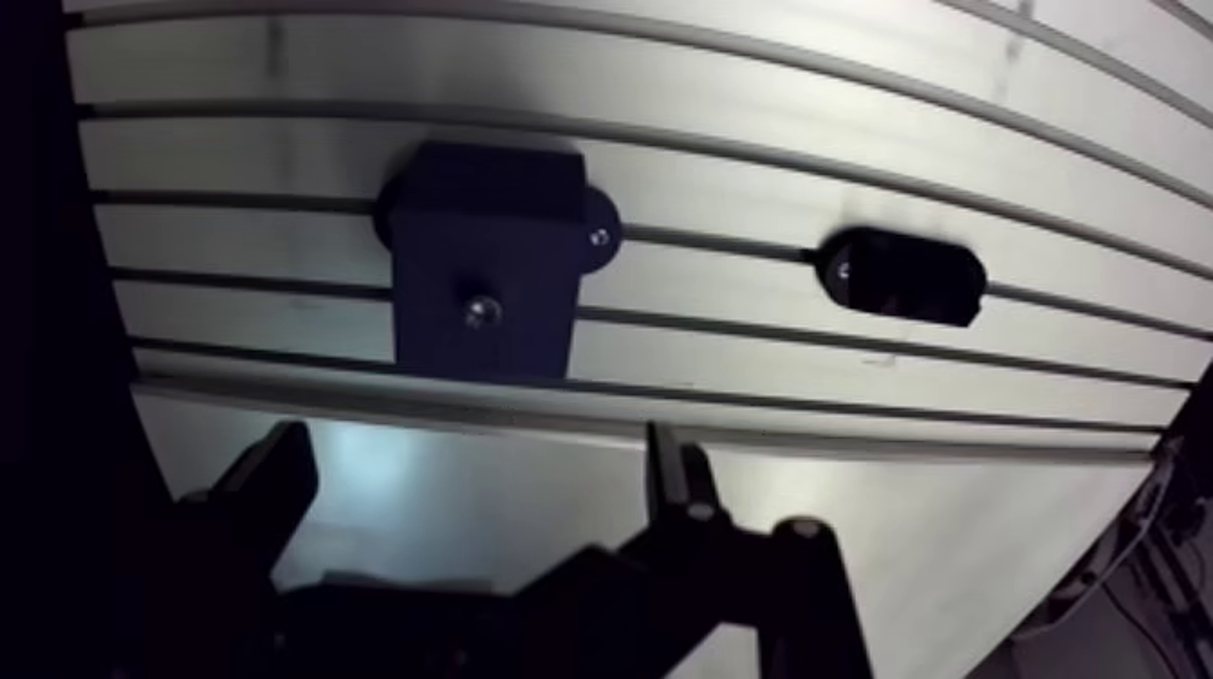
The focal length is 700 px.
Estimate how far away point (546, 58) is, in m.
0.278
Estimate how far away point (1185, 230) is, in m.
0.332
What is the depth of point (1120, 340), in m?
0.388
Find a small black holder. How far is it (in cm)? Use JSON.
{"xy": [495, 224], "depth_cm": 25.1}
